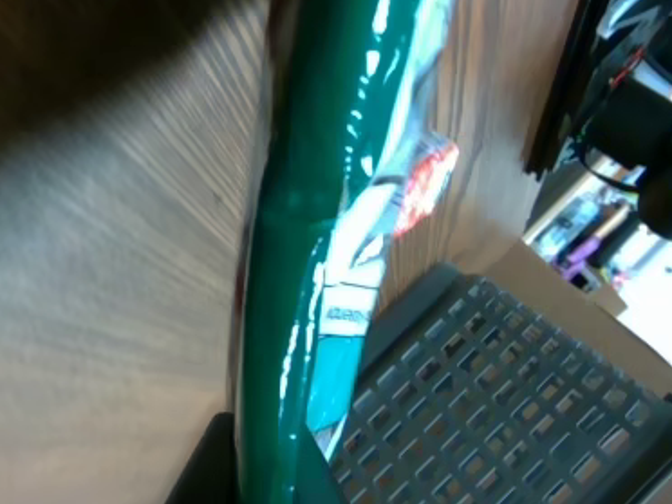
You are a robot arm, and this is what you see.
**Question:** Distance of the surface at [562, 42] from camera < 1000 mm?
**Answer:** yes

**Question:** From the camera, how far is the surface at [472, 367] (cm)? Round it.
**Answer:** around 63 cm

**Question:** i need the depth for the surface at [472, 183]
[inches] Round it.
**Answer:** around 21 in

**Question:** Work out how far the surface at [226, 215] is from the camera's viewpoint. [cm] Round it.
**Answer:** around 26 cm

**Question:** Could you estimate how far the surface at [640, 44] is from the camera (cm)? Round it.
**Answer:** around 47 cm

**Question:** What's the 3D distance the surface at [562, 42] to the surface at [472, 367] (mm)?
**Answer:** around 333 mm

